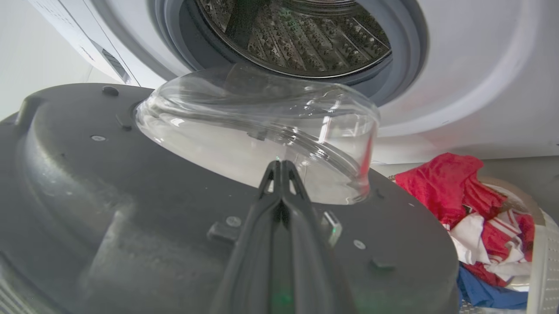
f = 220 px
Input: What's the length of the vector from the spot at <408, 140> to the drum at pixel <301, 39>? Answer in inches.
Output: ~15.7 inches
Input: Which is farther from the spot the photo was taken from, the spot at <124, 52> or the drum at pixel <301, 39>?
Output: the drum at pixel <301, 39>
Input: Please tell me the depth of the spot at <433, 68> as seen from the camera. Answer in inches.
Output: 9.3 inches.
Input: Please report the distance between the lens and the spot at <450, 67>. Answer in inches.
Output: Maybe 8.9 inches.
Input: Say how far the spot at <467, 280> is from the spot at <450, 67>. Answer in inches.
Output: About 15.5 inches, straight-line.
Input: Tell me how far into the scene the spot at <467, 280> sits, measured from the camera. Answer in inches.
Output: Maybe 14.8 inches.
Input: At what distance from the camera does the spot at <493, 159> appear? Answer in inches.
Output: Somewhere near 15.6 inches.
